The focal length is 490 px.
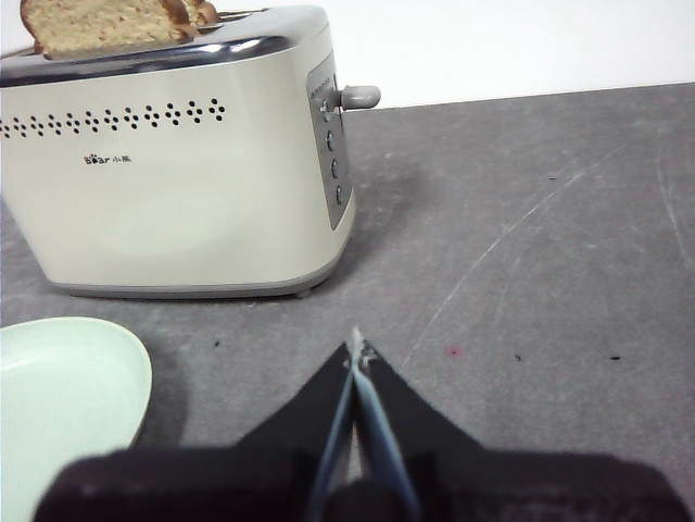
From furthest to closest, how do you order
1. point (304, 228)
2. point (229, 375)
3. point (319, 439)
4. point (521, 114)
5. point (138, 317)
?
point (521, 114) > point (138, 317) > point (304, 228) > point (229, 375) > point (319, 439)

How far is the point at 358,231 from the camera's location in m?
0.441

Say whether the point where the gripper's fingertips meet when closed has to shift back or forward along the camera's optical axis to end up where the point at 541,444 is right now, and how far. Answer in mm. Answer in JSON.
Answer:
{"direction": "forward", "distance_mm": 107}

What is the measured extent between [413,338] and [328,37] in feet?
0.715

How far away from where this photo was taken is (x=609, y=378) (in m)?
0.268

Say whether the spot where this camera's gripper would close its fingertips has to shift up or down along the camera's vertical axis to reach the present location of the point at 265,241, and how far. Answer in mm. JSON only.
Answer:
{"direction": "up", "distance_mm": 38}

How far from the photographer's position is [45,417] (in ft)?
0.949

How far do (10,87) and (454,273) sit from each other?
0.311m

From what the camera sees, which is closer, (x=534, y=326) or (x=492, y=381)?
(x=492, y=381)

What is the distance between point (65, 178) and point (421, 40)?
52.8cm

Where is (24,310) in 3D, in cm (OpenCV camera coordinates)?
(-26.9, 4.1, 39.8)

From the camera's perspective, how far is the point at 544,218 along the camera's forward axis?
41.7 centimetres

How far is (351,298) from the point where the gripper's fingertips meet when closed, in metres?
0.225

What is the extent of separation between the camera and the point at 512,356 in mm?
291

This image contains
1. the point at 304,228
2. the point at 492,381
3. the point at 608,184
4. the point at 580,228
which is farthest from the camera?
the point at 608,184

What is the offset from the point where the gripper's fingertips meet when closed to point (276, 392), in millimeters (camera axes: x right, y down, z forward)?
(-47, 53, 157)

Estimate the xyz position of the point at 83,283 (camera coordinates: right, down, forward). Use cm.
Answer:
(-21.0, 1.8, 37.8)

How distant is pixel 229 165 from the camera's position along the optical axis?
299mm

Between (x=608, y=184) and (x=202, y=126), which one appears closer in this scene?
(x=202, y=126)

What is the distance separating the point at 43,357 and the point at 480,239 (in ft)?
1.084

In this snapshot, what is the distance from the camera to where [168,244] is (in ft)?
1.109

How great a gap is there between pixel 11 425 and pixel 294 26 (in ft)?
0.946

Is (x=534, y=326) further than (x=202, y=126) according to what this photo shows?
Yes

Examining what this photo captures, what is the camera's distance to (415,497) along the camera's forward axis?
70 mm

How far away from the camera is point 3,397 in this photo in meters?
0.307

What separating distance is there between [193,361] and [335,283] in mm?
116

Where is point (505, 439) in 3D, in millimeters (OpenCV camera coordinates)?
(74, 90, 245)
